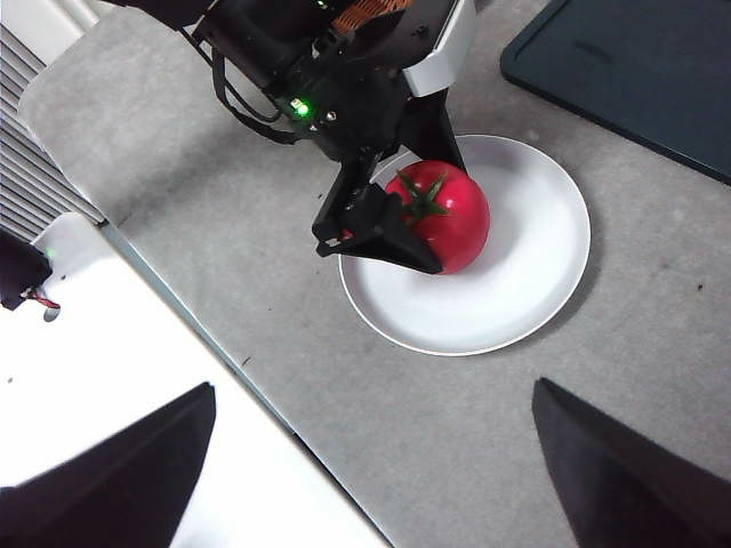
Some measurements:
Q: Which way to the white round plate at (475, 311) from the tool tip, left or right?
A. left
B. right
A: B. right
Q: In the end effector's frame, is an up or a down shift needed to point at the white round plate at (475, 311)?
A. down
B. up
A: A. down
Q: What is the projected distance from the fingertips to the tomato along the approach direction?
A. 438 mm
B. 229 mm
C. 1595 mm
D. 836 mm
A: B. 229 mm
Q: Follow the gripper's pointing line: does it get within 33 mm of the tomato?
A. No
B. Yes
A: A. No
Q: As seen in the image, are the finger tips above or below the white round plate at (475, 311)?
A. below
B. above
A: A. below
